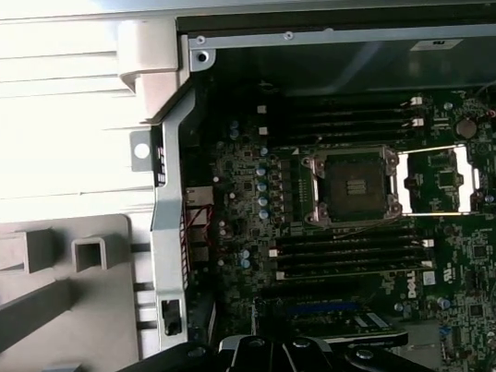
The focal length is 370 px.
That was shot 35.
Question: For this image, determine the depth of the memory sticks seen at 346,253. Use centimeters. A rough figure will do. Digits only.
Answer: 35

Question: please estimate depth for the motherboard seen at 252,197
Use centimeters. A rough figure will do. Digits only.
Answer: 36

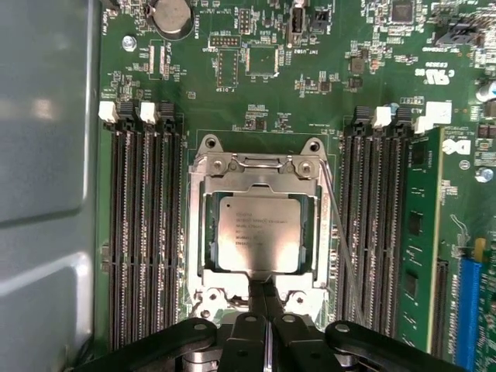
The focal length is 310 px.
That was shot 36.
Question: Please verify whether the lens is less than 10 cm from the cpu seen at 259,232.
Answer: no

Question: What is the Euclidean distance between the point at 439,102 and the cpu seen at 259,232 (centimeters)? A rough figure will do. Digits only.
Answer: 12

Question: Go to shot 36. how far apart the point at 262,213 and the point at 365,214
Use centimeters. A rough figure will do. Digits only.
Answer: 6

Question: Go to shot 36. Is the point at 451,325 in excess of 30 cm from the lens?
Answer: no

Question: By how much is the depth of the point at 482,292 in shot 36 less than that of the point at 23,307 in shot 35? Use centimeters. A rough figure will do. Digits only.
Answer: 13

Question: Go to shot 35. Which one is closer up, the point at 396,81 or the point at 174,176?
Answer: point at 174,176

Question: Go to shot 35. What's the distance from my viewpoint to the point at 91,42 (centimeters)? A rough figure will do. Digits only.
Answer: 37

